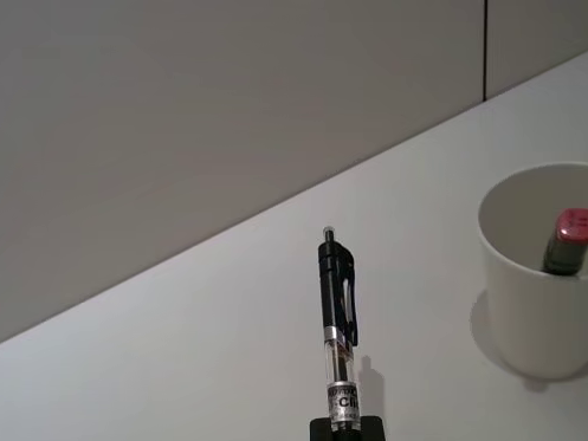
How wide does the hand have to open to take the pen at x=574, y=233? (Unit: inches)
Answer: ~0.6 in
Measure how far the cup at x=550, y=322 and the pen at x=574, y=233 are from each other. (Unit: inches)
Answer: ~3.1 in
